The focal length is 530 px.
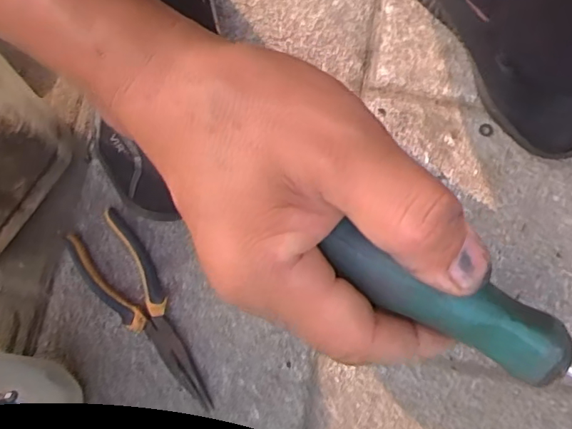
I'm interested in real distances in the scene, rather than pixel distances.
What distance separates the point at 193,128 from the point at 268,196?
35 millimetres

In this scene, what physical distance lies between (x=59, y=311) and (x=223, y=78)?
0.375m

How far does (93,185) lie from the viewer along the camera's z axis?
499 millimetres

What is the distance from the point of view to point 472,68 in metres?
0.542

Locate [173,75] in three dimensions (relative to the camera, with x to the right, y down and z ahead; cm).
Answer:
(-3.9, -4.8, 18.3)

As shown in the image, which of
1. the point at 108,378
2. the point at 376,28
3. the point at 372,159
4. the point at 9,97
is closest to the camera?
the point at 372,159

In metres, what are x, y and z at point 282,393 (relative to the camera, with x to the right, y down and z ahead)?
(-0.004, 0.160, 0.475)

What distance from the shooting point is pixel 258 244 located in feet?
0.560

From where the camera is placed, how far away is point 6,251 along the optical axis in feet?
1.536

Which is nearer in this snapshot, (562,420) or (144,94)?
(144,94)

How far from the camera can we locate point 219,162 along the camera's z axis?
0.571 ft

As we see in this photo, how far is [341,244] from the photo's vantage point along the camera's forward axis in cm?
18.6

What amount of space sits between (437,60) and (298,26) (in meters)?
0.147

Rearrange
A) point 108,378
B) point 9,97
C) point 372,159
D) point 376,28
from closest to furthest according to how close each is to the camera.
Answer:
point 372,159 < point 9,97 < point 108,378 < point 376,28

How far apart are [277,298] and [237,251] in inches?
0.79

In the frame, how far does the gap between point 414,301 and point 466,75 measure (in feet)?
1.367

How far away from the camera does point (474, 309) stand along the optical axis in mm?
185

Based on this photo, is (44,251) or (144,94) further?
(44,251)

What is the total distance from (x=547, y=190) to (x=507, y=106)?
94 mm

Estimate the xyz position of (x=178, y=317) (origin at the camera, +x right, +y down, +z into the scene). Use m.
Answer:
(-0.097, 0.093, 0.480)

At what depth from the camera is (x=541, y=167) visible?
0.527 m

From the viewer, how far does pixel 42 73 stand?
1.713ft

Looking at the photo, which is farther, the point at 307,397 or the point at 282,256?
the point at 307,397
